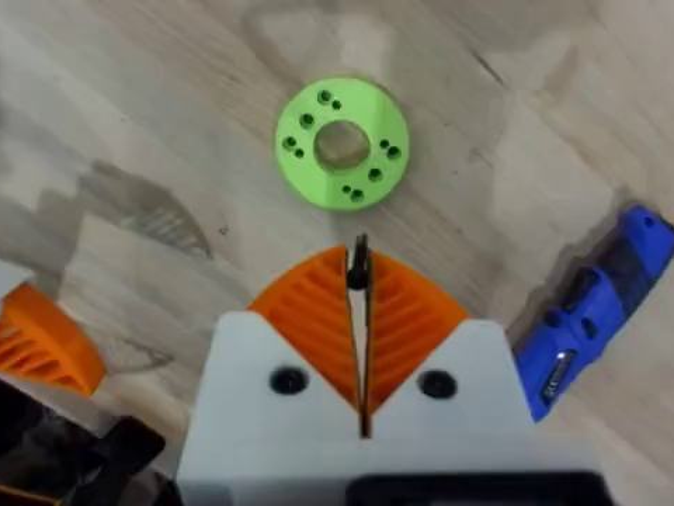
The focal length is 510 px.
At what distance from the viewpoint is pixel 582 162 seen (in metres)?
0.35

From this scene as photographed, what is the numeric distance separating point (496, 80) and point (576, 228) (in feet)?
0.41

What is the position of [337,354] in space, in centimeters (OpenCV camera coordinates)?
(0.0, 3.1, 15.6)

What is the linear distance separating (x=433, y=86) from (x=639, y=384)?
12.01 inches

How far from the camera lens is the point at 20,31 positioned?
333 mm

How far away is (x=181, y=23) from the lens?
32.6 cm

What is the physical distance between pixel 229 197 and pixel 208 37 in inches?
4.24

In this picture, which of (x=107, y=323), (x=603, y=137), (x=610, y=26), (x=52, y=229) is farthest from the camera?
(x=107, y=323)

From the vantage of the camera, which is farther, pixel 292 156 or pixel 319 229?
pixel 319 229

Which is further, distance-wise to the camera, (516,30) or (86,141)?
(86,141)

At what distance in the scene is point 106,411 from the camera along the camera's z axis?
1.514ft

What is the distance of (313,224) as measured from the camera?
1.244ft

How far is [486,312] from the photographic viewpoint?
1.324 ft

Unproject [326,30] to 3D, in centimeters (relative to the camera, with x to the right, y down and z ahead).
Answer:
(-0.7, -14.1, 32.3)

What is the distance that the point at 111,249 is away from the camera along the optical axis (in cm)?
39.6

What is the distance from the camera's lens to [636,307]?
1.177 ft

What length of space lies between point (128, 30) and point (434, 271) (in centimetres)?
26.7
